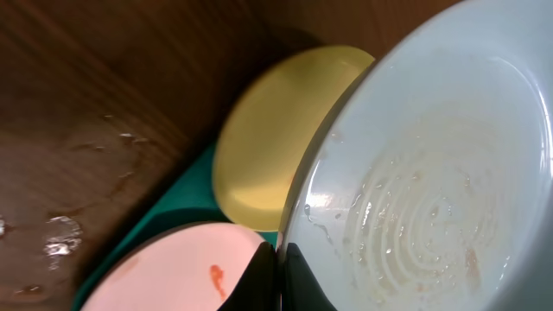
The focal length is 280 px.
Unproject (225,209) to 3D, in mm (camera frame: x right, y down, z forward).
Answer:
(-45, 45, 240)

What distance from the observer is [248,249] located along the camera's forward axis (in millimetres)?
290

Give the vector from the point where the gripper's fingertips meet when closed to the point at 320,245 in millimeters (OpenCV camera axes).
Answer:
(17, -1, 7)

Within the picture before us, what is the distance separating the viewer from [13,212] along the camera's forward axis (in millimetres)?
178

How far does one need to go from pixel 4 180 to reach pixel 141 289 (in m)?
0.13

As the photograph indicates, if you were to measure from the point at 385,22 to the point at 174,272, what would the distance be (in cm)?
31.9

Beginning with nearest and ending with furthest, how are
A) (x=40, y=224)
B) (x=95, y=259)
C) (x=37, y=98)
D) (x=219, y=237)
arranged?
(x=37, y=98)
(x=40, y=224)
(x=95, y=259)
(x=219, y=237)

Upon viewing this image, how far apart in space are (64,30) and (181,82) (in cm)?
7.1

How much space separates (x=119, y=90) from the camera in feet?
0.60

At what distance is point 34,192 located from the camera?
0.18 meters

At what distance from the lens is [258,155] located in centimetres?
25.4

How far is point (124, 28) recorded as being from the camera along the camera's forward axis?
17.3cm

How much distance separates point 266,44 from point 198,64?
0.06 meters

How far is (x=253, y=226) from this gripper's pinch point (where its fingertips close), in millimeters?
175

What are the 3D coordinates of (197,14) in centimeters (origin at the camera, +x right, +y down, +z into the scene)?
(-5.6, -9.8, 19.2)

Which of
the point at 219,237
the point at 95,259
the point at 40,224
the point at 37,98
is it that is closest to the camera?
the point at 37,98

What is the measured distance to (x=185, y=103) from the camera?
8.28 inches

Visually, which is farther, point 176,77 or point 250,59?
point 250,59

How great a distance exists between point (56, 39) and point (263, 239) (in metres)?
0.23

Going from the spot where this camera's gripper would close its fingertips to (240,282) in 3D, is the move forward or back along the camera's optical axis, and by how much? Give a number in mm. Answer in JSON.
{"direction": "back", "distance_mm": 29}

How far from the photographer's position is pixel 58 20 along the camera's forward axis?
15.6 cm

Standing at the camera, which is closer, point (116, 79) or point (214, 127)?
point (116, 79)

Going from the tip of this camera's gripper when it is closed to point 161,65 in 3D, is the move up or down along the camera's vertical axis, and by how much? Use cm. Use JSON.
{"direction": "up", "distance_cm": 9.6}

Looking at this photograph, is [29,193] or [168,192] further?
[168,192]

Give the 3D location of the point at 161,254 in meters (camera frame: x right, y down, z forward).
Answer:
(-0.097, 0.081, 0.232)

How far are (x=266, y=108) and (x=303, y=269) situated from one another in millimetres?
184

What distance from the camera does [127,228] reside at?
0.22 meters
